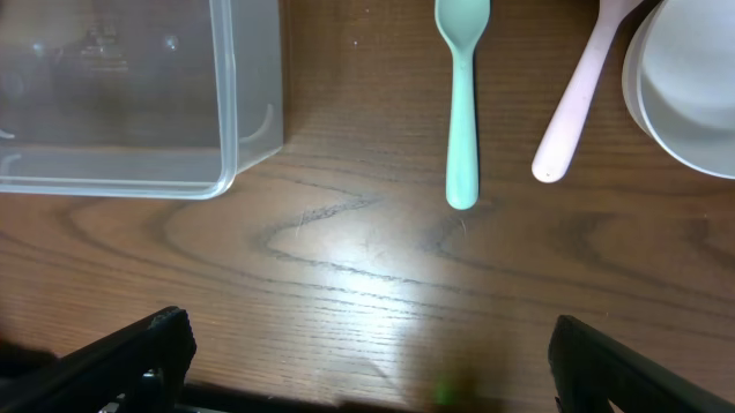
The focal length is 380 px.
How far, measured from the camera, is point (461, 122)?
0.246 m

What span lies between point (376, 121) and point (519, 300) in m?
0.170

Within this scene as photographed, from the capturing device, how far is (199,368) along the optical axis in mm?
357

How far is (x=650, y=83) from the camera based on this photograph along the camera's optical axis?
22.6 cm

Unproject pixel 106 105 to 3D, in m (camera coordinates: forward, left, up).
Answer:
(0.296, 0.209, 0.081)

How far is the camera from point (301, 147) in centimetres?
27.8

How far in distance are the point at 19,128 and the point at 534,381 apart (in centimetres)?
47.9

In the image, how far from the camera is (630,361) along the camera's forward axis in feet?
0.226

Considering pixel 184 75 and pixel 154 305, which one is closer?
pixel 184 75

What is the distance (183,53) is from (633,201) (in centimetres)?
33.3

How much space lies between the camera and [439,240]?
0.916 ft

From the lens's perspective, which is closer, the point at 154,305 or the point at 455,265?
the point at 455,265

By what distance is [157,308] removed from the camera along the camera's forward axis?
0.346 metres

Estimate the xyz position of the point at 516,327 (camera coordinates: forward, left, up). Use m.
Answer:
(0.288, -0.114, -0.093)

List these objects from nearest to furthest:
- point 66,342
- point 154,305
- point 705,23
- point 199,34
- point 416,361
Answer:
point 705,23 → point 199,34 → point 416,361 → point 154,305 → point 66,342

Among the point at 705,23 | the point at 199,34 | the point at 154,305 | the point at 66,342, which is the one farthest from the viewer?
the point at 66,342

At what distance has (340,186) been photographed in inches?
11.08

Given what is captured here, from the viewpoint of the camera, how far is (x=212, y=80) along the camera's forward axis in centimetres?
27.5

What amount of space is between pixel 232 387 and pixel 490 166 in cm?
30.8

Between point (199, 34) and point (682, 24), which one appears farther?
point (199, 34)

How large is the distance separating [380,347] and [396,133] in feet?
0.583

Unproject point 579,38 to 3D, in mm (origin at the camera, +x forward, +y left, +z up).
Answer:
(228, -130, 103)

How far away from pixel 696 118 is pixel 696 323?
14.4 centimetres
